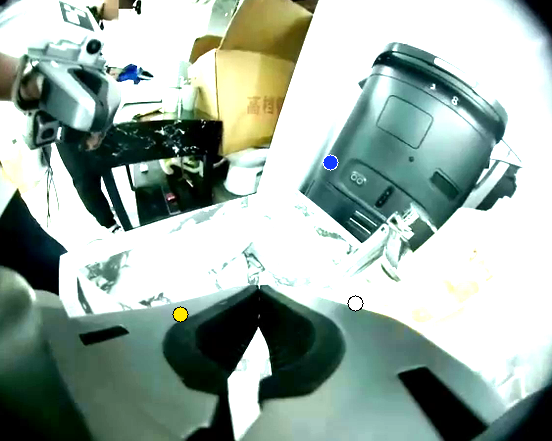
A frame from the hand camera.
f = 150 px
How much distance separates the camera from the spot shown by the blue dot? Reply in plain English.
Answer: It's 0.587 m away.
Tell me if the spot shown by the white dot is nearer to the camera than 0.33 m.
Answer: Yep.
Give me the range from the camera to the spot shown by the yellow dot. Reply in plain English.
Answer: Looks like 0.052 m.
